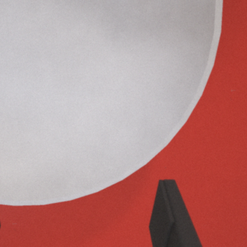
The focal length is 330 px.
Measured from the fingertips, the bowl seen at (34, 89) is 8.4 centimeters away.
